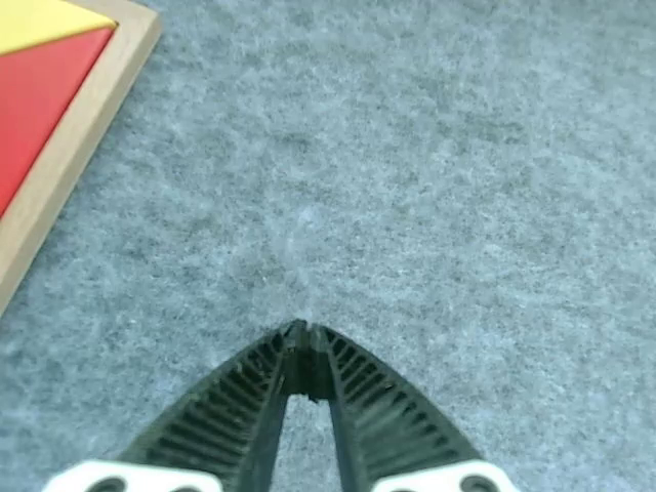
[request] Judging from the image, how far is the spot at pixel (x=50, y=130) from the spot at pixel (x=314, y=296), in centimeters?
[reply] 9.8 cm
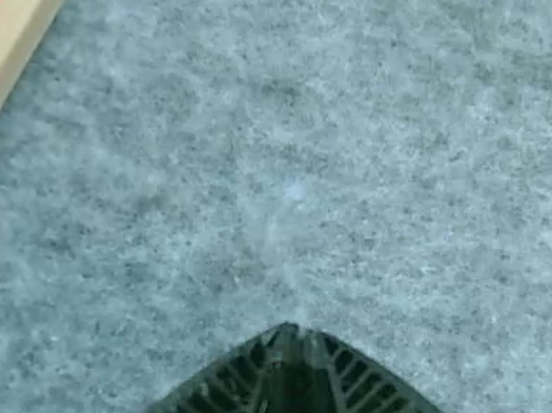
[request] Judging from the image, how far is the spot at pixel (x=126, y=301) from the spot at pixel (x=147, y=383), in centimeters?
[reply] 1.9 cm
